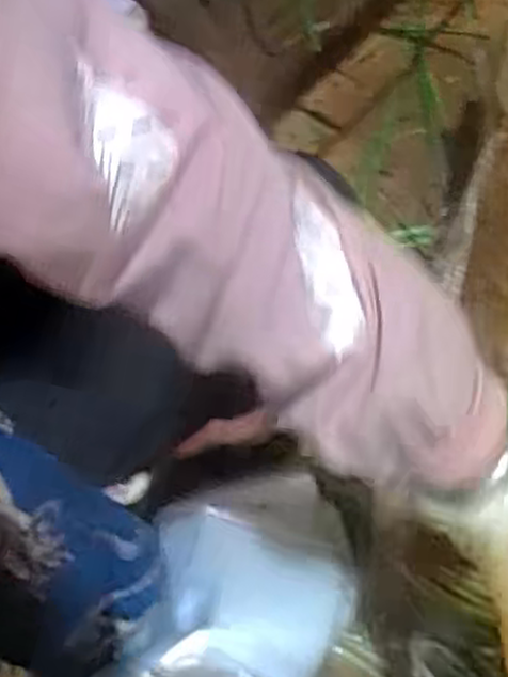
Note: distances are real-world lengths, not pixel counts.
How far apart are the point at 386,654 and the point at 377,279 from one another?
0.52 m

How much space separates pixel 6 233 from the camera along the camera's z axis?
0.943 ft

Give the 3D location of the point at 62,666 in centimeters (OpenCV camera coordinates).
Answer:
(-14.0, 23.5, 69.6)

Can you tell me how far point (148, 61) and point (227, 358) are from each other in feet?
0.44

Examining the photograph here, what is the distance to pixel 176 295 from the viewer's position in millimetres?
354

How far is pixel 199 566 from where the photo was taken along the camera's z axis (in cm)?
67.6

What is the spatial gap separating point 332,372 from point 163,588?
36.8 centimetres

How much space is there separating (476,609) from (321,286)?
1.552 feet

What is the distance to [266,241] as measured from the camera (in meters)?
0.33

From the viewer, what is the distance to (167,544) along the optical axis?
68.5 centimetres

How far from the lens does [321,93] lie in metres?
0.97

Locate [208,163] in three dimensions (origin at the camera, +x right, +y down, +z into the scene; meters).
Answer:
(-0.017, -0.066, 0.314)

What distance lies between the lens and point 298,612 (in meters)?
0.68

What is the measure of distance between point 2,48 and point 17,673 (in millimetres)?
368

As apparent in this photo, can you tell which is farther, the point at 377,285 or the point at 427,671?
the point at 427,671

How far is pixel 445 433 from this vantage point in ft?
1.20

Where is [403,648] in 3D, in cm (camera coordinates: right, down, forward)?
(13.1, 25.9, 78.3)

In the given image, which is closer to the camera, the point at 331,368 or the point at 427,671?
the point at 331,368

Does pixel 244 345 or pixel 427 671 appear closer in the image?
pixel 244 345

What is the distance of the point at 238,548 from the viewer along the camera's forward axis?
696 mm

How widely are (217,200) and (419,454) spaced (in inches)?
5.68
